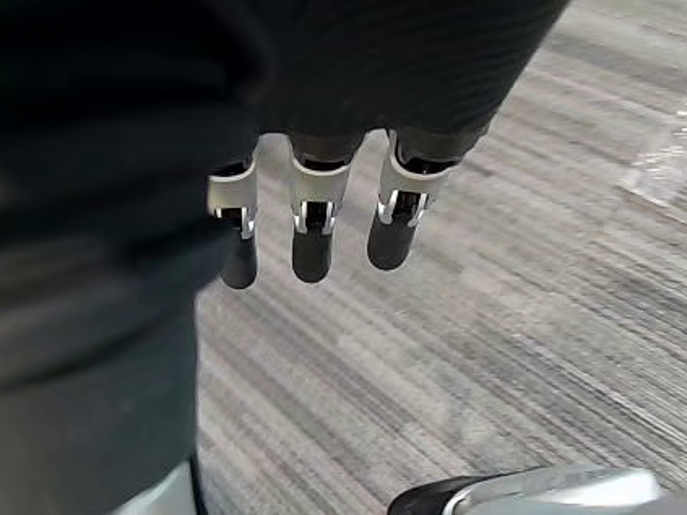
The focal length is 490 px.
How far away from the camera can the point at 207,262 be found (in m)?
0.063

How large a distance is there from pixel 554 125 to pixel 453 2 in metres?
0.655

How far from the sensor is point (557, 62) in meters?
0.697

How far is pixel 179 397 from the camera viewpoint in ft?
0.204

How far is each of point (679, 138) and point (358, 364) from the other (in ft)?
1.445

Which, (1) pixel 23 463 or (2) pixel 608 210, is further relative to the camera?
(2) pixel 608 210

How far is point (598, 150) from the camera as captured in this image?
63.4 centimetres

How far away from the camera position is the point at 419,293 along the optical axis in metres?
0.624

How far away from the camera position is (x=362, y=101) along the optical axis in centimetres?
8.2

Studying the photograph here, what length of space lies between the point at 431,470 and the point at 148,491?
53.8 centimetres

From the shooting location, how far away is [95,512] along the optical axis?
5.4 cm

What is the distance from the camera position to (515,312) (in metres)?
0.584

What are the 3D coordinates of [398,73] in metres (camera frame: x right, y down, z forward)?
(0.008, -0.027, 0.078)

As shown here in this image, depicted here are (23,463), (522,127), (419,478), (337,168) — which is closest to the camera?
(23,463)

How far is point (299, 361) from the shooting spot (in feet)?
2.073

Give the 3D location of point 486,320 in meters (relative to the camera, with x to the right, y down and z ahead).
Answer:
(0.163, 0.075, 0.589)

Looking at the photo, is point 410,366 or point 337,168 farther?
point 410,366

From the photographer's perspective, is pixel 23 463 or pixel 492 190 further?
pixel 492 190

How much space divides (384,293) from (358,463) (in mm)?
212

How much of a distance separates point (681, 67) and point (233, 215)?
2.288ft

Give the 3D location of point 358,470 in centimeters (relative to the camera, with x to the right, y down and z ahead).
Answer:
(1.7, 24.9, 56.0)

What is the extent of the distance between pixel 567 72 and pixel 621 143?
0.406 ft

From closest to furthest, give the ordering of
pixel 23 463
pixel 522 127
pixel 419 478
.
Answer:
pixel 23 463 < pixel 419 478 < pixel 522 127
